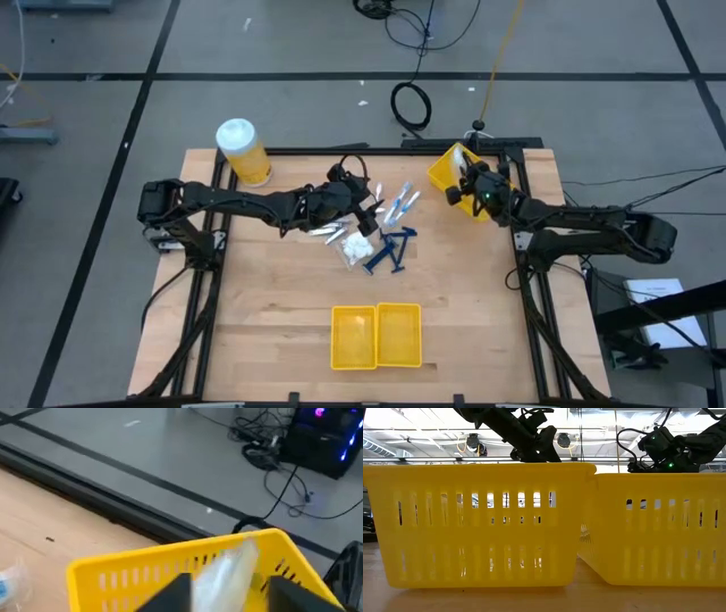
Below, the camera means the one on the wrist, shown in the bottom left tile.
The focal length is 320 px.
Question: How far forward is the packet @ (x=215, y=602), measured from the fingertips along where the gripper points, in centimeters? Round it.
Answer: 1

